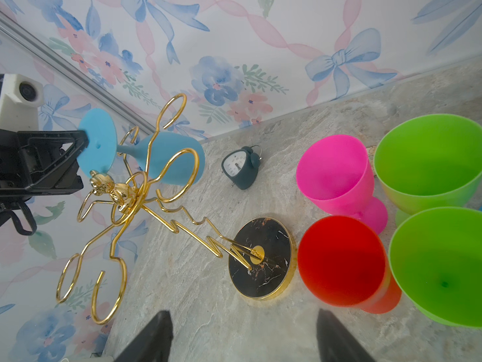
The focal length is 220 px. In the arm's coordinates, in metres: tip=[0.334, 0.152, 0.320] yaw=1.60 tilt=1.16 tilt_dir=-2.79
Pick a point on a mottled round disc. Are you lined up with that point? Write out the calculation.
Mottled round disc: pixel (263, 234)
Where the gripper would land if lowered vertically: (371, 342)
Gap right in the picture ≈ -0.148 m
Gap up in the picture ≈ 0.181 m
Picture right, in the arm's axes = (cos(yaw), sin(yaw)) = (cos(1.60), sin(1.60)) = (-0.029, 1.000)
Picture up, in the arm's axes = (-sin(yaw), cos(yaw)) = (-1.000, -0.029)
Move = gap right × picture right + gap up × picture up = -0.148 × (-0.029, 1.000) + 0.181 × (-1.000, -0.029) = (-0.177, -0.153) m
Goal = tip + move = (0.334, 0.152) + (-0.177, -0.153) = (0.157, -0.001) m
Length of the move = √((-0.177)² + (-0.153)²) = 0.234 m
Lined up (within 0.02 m)? 0.234 ≥ 0.02, so no
